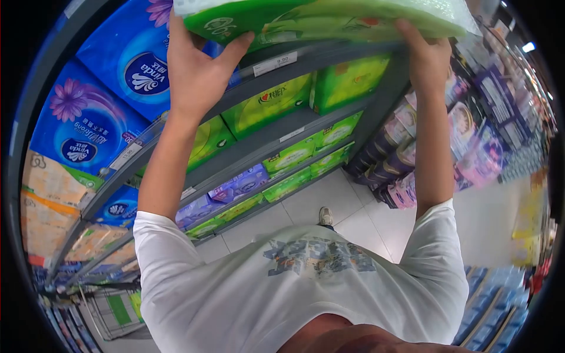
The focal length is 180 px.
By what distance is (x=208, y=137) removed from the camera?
21.14 inches

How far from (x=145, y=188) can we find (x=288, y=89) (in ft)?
1.680

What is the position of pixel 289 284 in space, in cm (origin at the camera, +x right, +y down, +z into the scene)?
(0.4, 15.0, 22.6)

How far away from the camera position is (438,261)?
169 millimetres

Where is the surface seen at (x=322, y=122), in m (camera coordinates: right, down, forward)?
(0.141, -0.224, 0.689)

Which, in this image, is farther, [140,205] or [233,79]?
[233,79]

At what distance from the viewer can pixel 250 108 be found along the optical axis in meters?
0.542

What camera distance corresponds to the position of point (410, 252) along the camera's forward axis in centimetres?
23.7

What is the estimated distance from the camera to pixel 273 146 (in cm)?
65.7

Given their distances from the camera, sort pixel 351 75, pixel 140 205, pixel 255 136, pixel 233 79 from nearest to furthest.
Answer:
pixel 140 205 → pixel 233 79 → pixel 351 75 → pixel 255 136

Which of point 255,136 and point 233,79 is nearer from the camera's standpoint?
point 233,79

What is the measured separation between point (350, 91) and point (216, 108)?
51.6cm

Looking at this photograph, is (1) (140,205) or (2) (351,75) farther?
(2) (351,75)

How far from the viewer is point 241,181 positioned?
0.770m

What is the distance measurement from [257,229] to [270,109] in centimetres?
113.1

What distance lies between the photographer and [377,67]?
0.529 metres

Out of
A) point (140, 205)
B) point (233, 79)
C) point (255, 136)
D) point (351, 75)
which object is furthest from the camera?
point (255, 136)

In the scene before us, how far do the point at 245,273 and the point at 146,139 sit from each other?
322mm

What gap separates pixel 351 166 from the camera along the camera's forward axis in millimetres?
1376

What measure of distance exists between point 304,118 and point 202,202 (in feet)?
1.846

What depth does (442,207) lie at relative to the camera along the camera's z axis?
220 mm

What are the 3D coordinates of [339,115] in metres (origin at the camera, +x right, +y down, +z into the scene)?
(0.224, -0.268, 0.721)

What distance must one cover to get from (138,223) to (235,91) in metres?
0.304
